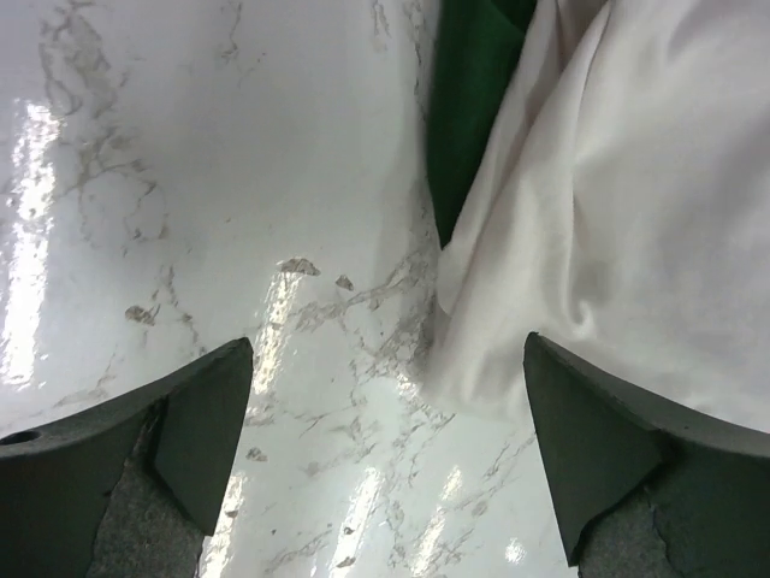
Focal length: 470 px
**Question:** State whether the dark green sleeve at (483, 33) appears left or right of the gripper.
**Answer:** Right.

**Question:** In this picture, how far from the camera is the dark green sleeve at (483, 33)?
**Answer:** Approx. 178 mm.

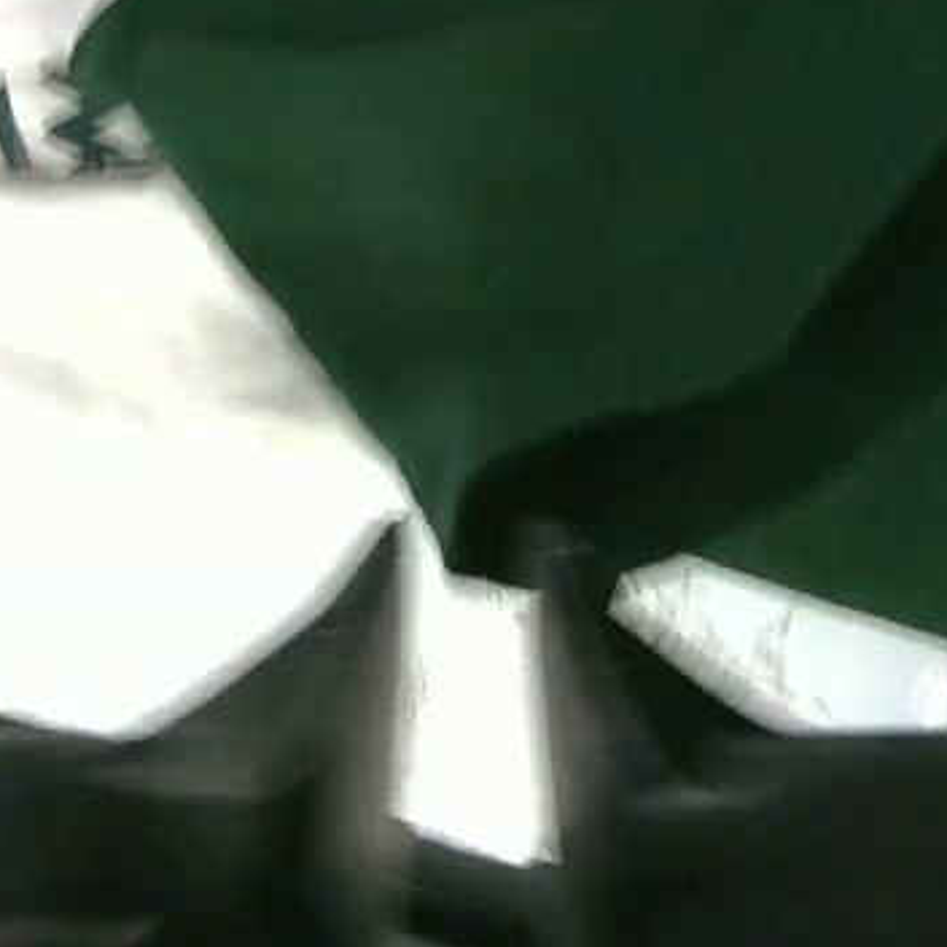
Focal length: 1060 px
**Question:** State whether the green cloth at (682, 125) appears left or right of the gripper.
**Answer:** Right.

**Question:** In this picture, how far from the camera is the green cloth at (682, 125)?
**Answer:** Approx. 213 mm.

